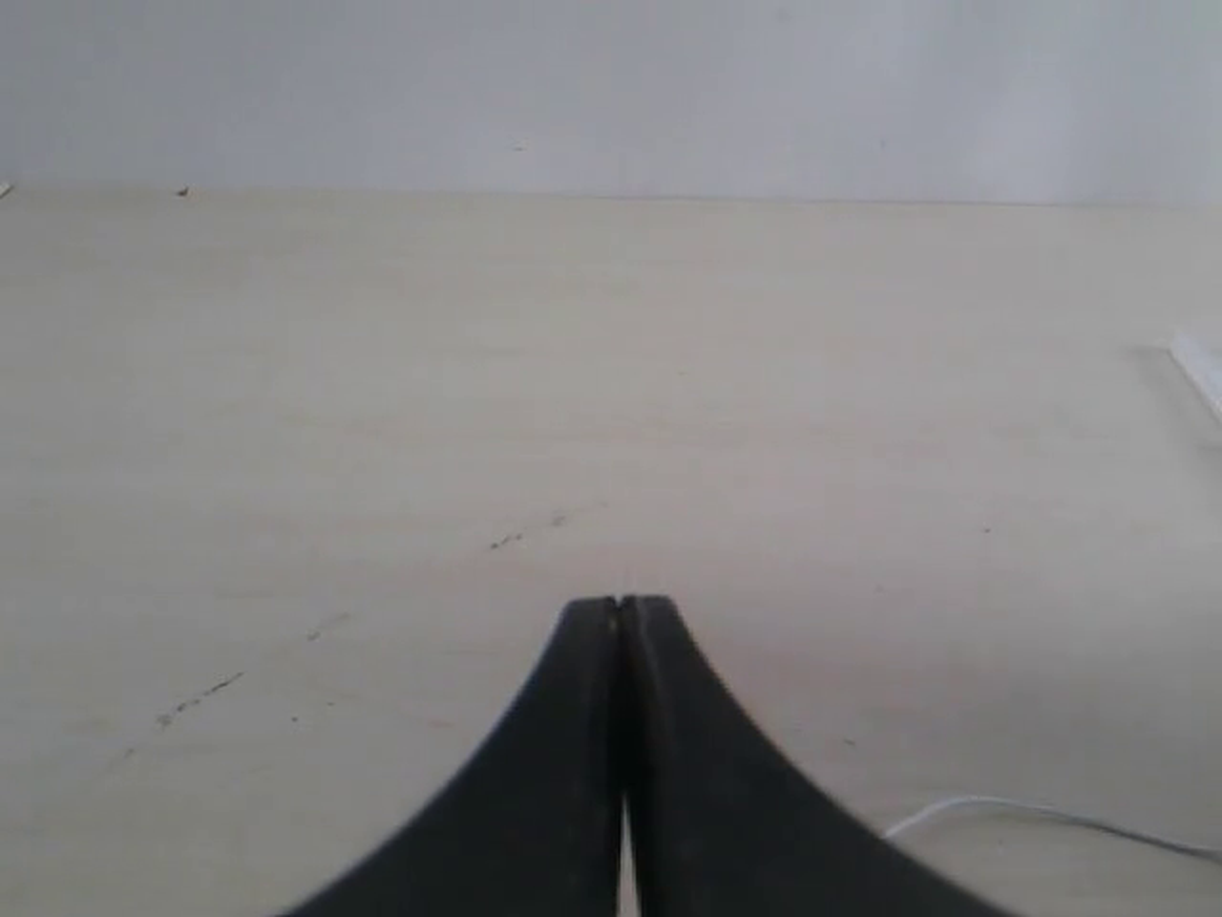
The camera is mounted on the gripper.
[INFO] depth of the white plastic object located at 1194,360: 511 mm
